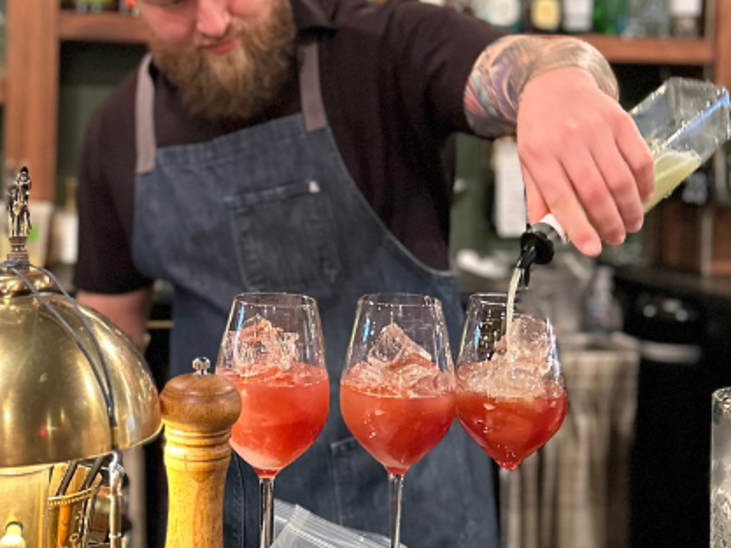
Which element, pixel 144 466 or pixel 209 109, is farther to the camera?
pixel 144 466

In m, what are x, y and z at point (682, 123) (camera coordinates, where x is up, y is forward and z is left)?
(0.15, 1.19, -0.32)

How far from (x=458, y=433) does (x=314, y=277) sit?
1.09 feet

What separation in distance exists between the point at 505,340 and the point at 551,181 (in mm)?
167

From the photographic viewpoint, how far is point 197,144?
1.84 m

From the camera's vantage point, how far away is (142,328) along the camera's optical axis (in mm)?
2010

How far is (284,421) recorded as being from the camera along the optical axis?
3.53 ft

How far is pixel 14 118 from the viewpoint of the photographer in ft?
10.0

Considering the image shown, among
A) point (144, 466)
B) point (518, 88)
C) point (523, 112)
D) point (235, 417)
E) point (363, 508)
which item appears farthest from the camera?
point (144, 466)

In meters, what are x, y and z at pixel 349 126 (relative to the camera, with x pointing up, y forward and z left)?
(0.23, 1.83, 0.03)

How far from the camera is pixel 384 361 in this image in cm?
112

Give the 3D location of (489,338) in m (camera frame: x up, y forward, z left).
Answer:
(-0.06, 1.14, -0.12)

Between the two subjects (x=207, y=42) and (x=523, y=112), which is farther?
(x=207, y=42)

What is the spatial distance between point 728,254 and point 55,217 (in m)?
1.93

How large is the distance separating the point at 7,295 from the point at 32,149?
7.85ft

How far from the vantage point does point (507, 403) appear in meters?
1.13

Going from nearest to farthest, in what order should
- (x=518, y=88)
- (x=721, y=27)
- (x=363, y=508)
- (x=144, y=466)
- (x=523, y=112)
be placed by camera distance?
(x=523, y=112), (x=518, y=88), (x=363, y=508), (x=144, y=466), (x=721, y=27)

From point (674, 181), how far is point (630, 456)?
197 centimetres

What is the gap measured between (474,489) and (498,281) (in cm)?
147

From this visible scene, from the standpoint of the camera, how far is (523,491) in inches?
118

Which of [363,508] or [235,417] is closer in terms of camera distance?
[235,417]

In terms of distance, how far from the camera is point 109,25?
3.07 m

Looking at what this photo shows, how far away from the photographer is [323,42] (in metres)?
1.84
